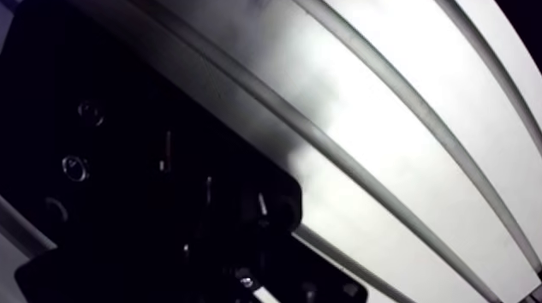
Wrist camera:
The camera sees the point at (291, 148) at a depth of 17 centimeters.
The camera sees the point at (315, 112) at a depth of 16 centimeters.
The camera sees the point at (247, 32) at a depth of 15 centimeters.
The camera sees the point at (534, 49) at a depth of 14 centimeters.
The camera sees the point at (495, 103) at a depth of 15 centimeters.
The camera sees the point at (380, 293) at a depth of 22 centimeters.
